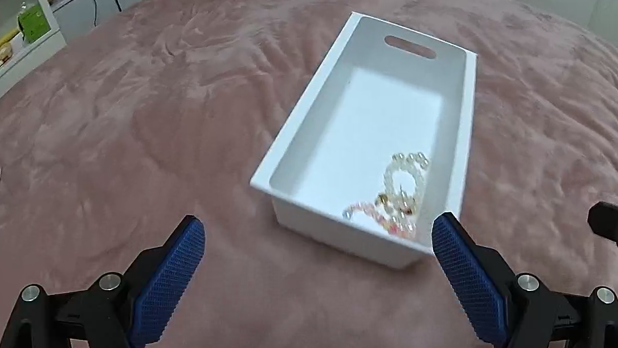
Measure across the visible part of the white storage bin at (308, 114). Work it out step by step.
Actual size ~ 18.3 cm
Opposite edges: (295, 106), (465, 175)
Size in the image = sqrt((465 - 295)**2 + (175 - 106)**2) = 183 px
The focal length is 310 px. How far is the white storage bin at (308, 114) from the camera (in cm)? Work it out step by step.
Depth = focal length * actual size / size in the image = 310 * 18.3 / 183 = 31.0 cm
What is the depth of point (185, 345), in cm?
25.0
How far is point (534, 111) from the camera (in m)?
0.433
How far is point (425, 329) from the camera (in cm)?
26.3
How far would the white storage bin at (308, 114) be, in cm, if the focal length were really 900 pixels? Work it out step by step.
Depth = focal length * actual size / size in the image = 900 * 18.3 / 183 = 90.0 cm
